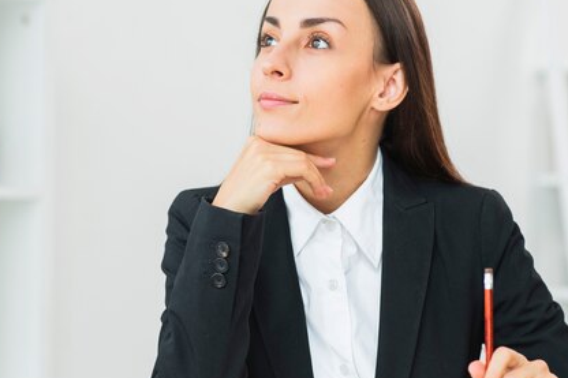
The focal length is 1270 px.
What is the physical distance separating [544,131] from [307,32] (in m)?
2.10

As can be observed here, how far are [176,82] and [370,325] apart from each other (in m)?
1.52

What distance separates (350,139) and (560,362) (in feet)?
1.52

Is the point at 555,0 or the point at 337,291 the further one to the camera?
the point at 555,0

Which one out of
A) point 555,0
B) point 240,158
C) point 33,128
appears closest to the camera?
point 240,158

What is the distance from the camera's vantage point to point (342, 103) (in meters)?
1.85

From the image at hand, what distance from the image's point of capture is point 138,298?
318 centimetres

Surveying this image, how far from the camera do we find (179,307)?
1640 millimetres

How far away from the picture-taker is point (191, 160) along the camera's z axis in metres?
3.26

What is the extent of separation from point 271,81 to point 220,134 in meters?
1.51

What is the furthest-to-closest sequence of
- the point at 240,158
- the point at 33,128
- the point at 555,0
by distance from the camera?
the point at 555,0 → the point at 33,128 → the point at 240,158

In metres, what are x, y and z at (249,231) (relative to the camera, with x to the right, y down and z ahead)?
(-0.05, 0.05, 1.64)

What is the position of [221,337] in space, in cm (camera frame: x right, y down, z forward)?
(-8, 19, 164)

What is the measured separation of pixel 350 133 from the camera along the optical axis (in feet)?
6.31

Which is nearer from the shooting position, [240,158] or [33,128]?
[240,158]

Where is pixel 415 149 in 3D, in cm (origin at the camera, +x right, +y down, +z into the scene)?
(21, -6, 201)

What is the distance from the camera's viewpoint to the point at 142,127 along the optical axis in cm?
318

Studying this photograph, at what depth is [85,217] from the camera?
311 centimetres

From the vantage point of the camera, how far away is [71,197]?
3.09 meters

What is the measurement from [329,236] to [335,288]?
0.09m

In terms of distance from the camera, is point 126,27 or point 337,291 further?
point 126,27

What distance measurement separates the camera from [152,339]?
3207 mm

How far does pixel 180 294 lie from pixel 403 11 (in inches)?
23.5
